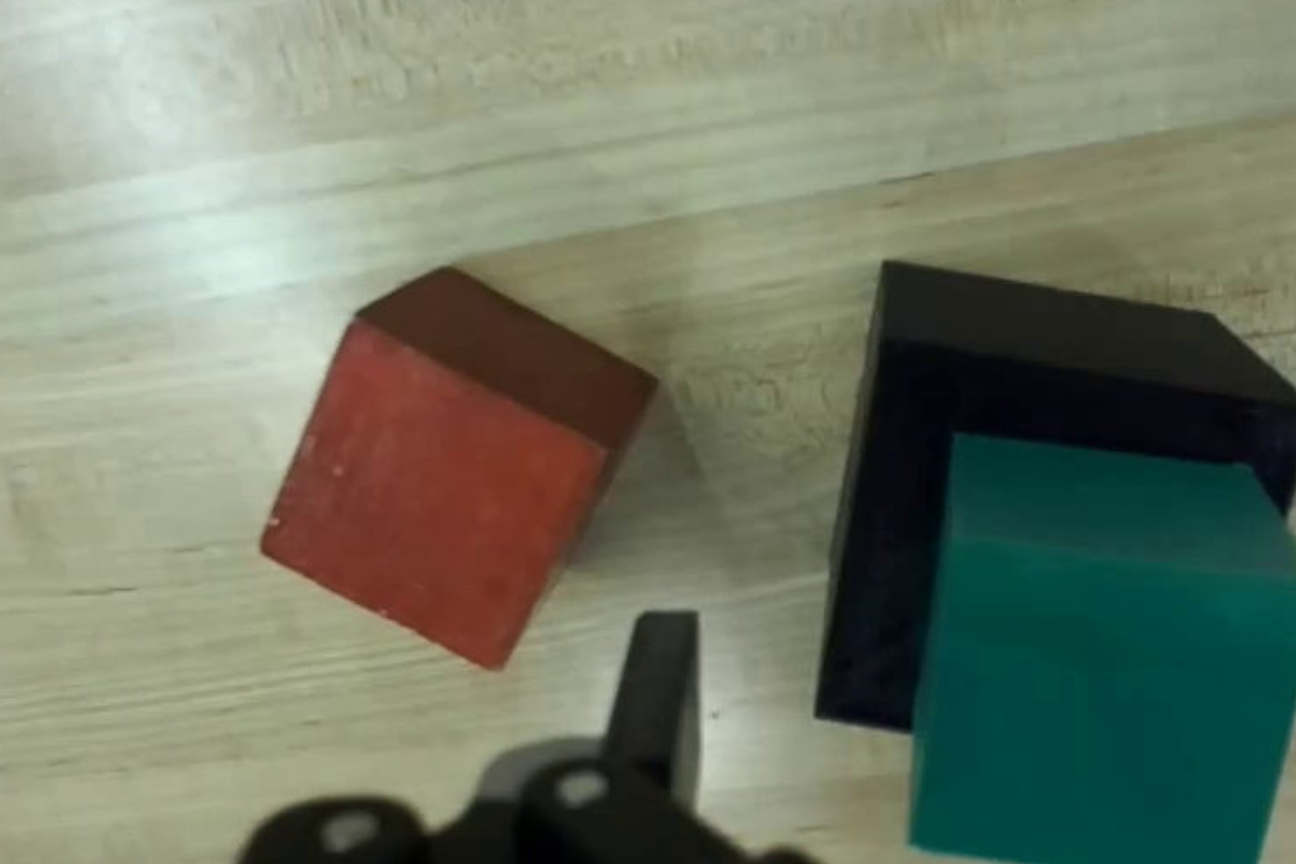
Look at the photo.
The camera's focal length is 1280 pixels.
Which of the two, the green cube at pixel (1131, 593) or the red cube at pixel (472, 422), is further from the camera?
red cube
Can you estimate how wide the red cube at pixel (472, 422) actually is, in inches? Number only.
2.0
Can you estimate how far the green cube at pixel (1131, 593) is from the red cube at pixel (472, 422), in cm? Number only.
12.2
